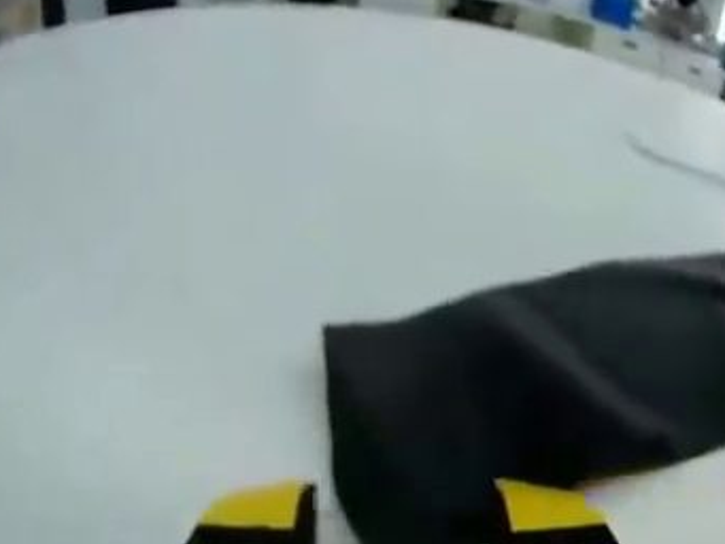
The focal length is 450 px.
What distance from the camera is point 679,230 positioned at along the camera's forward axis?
0.265 meters

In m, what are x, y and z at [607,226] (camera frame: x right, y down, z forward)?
(0.154, -0.031, 0.255)

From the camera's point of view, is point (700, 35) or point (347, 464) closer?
point (347, 464)

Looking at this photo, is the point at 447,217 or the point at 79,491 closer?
the point at 79,491

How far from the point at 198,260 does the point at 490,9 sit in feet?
17.170

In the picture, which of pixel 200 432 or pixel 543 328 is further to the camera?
pixel 543 328

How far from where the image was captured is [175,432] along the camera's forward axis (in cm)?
13.9

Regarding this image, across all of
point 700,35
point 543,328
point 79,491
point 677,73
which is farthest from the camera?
point 700,35

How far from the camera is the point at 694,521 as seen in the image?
0.112 meters

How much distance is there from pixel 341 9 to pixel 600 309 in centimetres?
90.9

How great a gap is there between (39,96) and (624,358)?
65.9cm

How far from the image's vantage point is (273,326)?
179mm

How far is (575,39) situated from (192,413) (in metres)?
2.672

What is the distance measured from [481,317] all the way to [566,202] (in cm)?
14.9

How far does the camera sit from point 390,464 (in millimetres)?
127

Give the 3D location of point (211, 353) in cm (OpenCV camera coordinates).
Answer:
(-5.9, 3.1, 16.6)

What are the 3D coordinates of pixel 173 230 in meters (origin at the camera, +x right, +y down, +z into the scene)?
(-0.101, -0.023, 0.225)

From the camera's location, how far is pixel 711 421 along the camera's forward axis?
140mm

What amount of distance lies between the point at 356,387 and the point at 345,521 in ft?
0.144

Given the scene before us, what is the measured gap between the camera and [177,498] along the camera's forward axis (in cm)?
12.1

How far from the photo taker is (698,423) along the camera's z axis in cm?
13.9

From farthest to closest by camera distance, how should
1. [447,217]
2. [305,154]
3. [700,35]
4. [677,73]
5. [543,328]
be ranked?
[700,35], [677,73], [305,154], [447,217], [543,328]

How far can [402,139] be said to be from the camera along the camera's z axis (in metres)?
0.326
